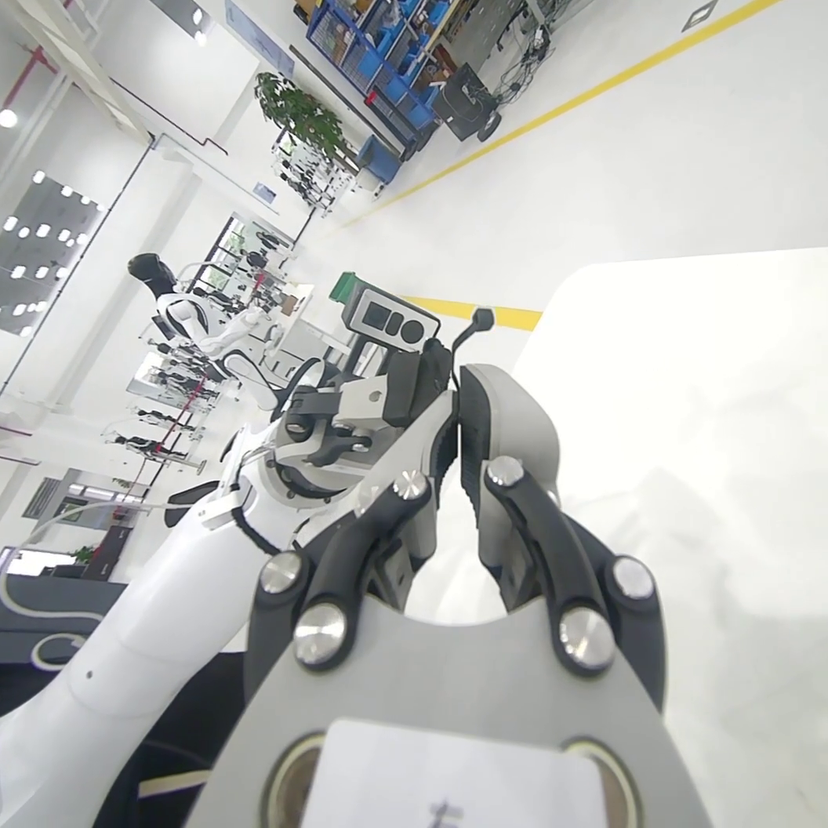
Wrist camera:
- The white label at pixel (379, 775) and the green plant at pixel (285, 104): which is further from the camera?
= green plant
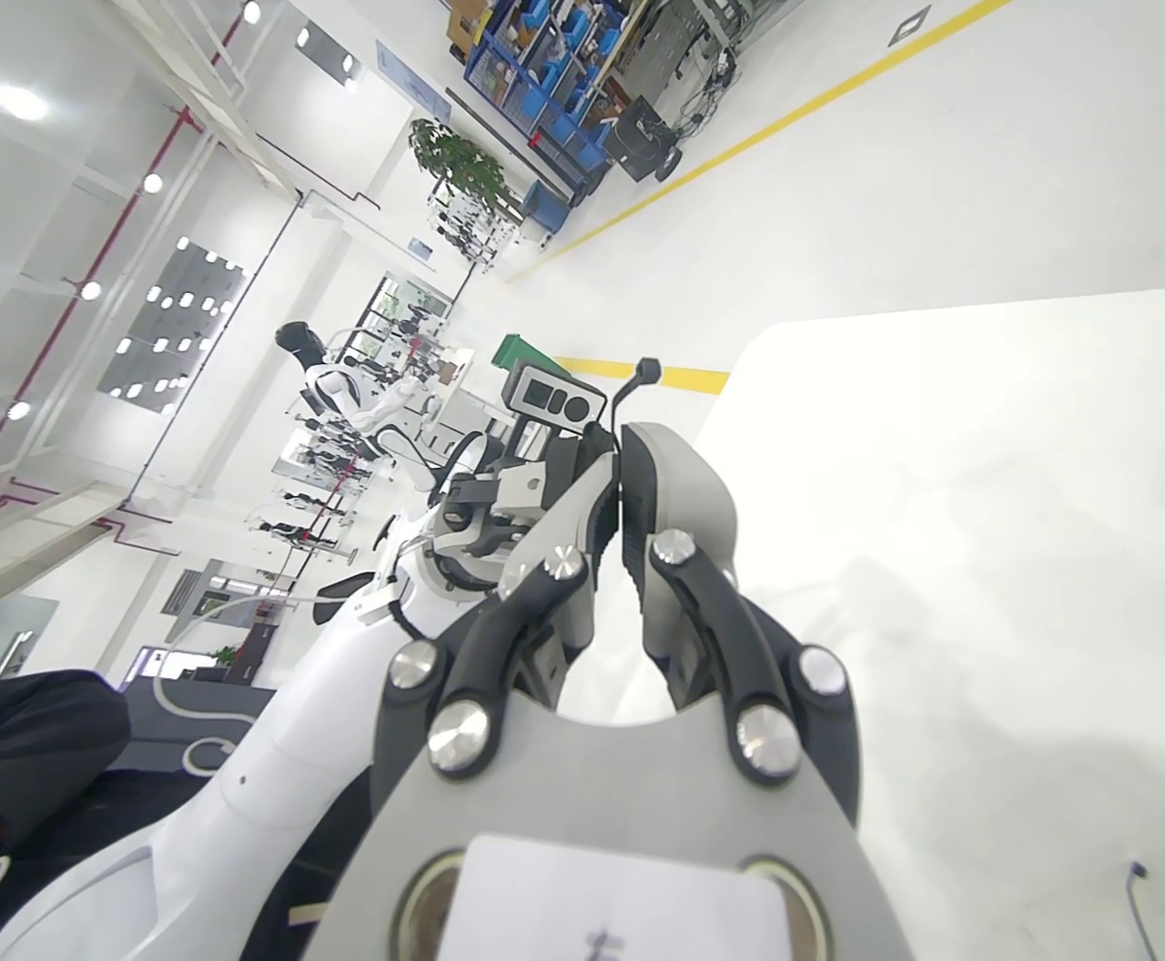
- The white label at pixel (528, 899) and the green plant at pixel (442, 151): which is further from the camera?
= green plant
